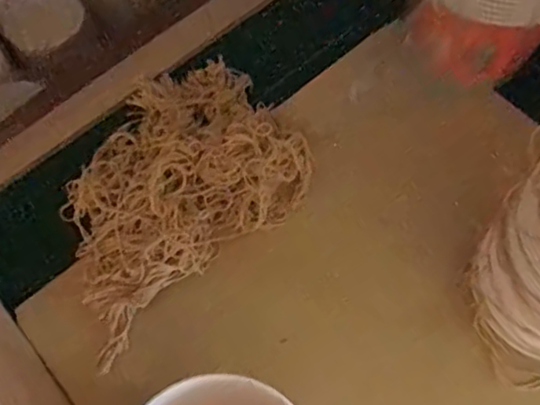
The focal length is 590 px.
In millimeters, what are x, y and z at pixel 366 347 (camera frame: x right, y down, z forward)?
(105, 157, 643)

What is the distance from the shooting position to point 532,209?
47.0cm

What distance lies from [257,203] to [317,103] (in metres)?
0.148

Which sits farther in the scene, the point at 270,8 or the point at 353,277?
the point at 270,8

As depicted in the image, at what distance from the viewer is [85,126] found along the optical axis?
735 millimetres

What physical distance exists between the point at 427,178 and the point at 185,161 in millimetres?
268

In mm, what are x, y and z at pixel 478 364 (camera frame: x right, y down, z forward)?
(213, 166, 607)

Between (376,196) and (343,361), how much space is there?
7.36 inches

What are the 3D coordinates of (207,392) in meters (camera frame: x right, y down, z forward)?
(-0.048, 0.148, 0.464)

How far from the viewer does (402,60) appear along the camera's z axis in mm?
659

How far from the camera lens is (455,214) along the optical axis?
650 mm

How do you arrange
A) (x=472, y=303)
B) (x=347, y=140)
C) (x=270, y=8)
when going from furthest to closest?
(x=270, y=8), (x=347, y=140), (x=472, y=303)

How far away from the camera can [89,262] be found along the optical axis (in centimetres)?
64.8

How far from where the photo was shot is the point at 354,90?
2.242ft

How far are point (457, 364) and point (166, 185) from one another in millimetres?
356

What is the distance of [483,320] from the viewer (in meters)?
0.600

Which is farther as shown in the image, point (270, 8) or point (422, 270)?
point (270, 8)

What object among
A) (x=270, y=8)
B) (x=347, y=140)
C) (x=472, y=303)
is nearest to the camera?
(x=472, y=303)

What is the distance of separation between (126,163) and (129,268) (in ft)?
0.401

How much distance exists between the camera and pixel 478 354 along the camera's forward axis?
24.02 inches

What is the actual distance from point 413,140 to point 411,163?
2.7cm

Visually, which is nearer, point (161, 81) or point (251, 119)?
point (251, 119)

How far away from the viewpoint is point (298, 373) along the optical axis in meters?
0.642
